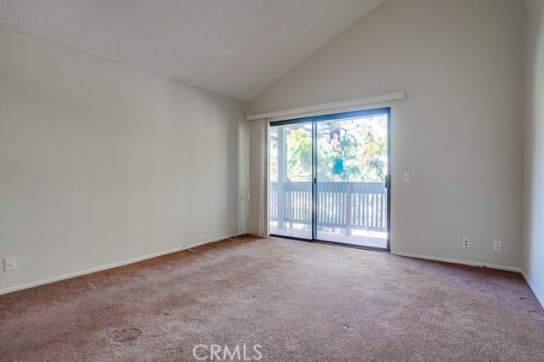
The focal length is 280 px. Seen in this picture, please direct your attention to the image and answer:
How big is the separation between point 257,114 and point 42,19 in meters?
3.16

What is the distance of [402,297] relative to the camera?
8.02 ft

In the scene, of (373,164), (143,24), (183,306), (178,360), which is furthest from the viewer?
(373,164)

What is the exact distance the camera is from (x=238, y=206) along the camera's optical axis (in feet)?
16.8

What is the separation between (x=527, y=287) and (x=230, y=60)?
4261mm

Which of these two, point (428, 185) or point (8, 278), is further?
point (428, 185)

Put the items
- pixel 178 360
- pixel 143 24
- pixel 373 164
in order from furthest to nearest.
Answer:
pixel 373 164
pixel 143 24
pixel 178 360

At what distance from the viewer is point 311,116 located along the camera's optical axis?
4.58 metres

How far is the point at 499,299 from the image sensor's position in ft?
7.91

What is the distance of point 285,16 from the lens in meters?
3.58

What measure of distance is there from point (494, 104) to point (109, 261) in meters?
4.78

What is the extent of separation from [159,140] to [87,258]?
1.66 m

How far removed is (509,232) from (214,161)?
401 centimetres

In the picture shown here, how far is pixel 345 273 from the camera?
3066 mm

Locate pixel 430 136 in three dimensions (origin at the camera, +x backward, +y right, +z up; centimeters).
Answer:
(-361, 202, 57)

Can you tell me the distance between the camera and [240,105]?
5.19m

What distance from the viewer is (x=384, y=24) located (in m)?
3.92

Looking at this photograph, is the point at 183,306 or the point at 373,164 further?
the point at 373,164

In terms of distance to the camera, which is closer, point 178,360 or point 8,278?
point 178,360

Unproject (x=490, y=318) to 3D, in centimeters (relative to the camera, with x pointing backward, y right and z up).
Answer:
(-208, 160, -101)

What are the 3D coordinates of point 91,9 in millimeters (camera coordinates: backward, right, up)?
(-2615, -1675, 1599)

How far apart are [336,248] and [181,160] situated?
262 cm

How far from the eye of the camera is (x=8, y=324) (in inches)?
78.0
